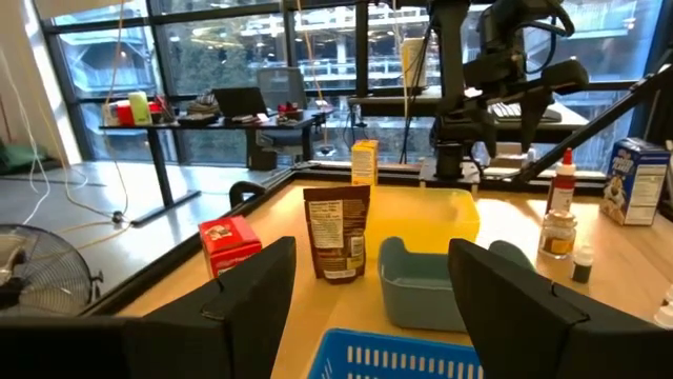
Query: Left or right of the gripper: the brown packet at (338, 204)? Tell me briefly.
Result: Left, I think.
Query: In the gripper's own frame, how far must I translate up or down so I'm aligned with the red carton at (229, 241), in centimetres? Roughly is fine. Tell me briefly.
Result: The gripper should go 8 centimetres down.
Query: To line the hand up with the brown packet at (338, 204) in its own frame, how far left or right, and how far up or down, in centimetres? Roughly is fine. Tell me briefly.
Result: Shift 1 centimetre left and 9 centimetres down.
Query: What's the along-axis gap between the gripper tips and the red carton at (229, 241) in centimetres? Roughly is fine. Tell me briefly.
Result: 16 centimetres more.
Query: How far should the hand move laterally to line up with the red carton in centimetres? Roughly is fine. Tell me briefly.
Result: Close to 10 centimetres left.
